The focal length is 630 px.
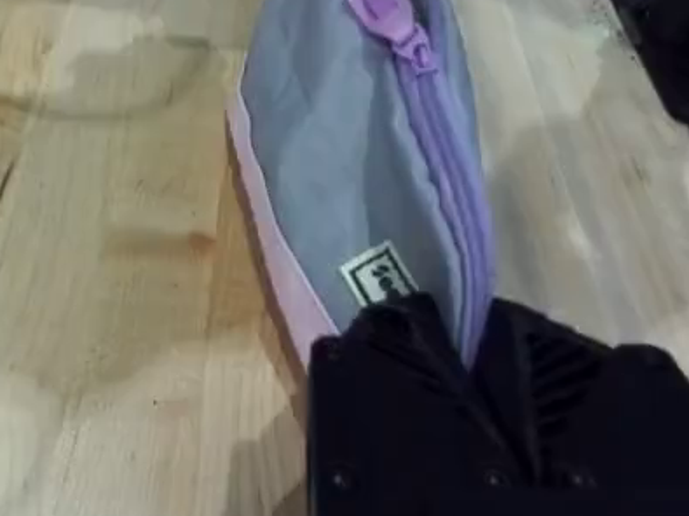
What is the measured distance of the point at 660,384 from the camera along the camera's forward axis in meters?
0.158

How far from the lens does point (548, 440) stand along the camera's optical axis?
5.70 inches

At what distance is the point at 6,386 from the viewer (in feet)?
0.690

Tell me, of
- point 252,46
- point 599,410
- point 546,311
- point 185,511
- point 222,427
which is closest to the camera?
point 599,410

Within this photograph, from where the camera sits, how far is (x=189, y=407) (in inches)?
8.90

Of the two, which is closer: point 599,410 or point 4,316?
point 599,410

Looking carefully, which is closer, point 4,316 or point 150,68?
point 4,316

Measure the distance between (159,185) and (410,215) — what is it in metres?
0.133

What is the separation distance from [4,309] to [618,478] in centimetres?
20.5

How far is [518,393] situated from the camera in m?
0.160

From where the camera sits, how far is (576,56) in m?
0.453

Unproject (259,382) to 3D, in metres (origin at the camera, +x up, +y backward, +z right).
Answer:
(-0.048, -0.240, -0.033)

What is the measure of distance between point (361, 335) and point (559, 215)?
21.4 cm

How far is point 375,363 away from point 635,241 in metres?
0.250

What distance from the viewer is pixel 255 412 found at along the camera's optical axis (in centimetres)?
23.2

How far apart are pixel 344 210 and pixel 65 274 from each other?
0.378 feet

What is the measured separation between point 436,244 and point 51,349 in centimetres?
14.2

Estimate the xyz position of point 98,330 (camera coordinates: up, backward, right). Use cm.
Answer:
(-2.7, -23.2, -9.3)

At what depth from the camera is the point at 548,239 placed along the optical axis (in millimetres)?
335

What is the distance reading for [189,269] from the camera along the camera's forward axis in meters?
0.260

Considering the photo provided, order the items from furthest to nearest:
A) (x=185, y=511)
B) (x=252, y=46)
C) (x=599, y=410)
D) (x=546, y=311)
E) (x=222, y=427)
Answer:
(x=546, y=311) → (x=252, y=46) → (x=222, y=427) → (x=185, y=511) → (x=599, y=410)

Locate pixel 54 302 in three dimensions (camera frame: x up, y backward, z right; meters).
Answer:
(-0.017, -0.234, -0.110)

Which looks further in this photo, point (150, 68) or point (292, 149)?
point (150, 68)
